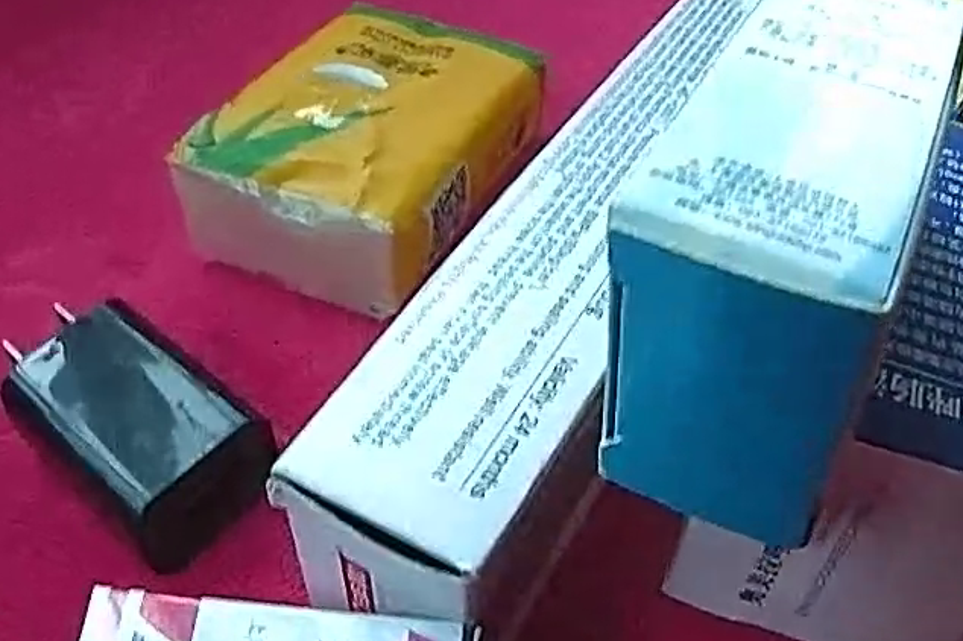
If this photo were cropped to just its left half, would most of the black plug adapter survive the crop?
Yes.
When the yellow tissue pack is spotted after the black plug adapter during a straight side-to-side glance across the photo, toward which side, right or left, is the glance moving?
Right.
Scanning this image right to left, as in Arabic, would you reach the dark blue box at (953, 426) after or before the centre?
Before.
If one arm comes in from the left edge of the photo and another from the right, which arm is nearer to the dark blue box at (953, 426), right or left?
Right.
